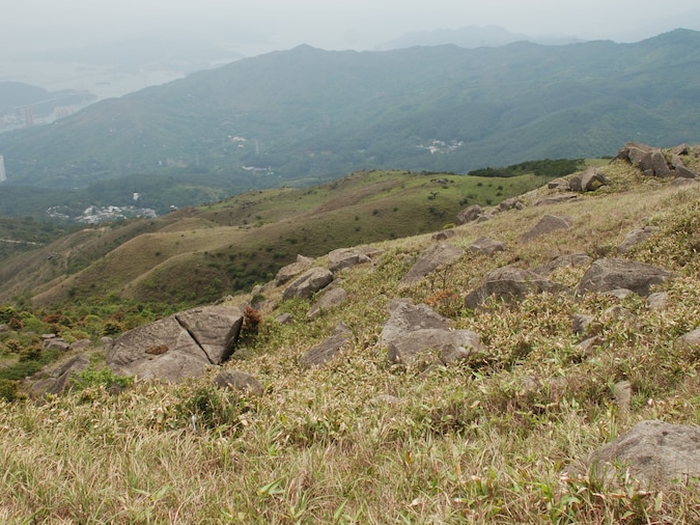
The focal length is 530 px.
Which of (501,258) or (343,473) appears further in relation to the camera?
(501,258)

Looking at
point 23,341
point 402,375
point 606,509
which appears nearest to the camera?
point 606,509

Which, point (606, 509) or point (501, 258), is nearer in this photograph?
point (606, 509)

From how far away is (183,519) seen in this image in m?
4.08

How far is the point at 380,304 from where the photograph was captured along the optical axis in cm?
1961

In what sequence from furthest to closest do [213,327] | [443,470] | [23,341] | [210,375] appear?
1. [23,341]
2. [213,327]
3. [210,375]
4. [443,470]

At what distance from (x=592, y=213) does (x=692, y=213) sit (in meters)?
7.44

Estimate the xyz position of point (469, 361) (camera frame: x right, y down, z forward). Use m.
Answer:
(2.12, 1.76, 9.49)

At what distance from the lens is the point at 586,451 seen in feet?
14.8

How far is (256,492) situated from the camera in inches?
175

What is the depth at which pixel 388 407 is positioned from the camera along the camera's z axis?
6.70 metres

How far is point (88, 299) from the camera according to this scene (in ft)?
207

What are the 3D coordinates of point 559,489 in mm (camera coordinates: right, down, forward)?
(1487, 1605, 3810)

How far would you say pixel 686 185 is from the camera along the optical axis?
27804 mm

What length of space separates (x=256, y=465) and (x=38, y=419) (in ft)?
12.1

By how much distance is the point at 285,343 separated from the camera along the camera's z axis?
17.8 meters

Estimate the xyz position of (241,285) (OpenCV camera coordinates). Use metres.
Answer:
(-13.73, 2.92, 67.45)

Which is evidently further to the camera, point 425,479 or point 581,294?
point 581,294

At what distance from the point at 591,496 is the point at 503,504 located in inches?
23.7

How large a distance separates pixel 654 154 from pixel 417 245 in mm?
21218

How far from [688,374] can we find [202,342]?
13.9 m

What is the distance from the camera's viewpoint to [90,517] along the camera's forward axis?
4.18 m

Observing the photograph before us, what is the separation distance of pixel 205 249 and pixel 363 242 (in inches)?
889
